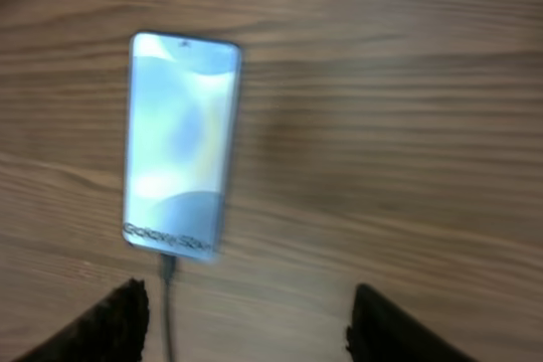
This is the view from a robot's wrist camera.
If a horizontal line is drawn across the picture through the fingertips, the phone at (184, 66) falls above it.
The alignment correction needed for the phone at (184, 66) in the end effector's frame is 47 millimeters left and 50 millimeters up.
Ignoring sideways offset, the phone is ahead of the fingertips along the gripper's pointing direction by 153 millimeters.
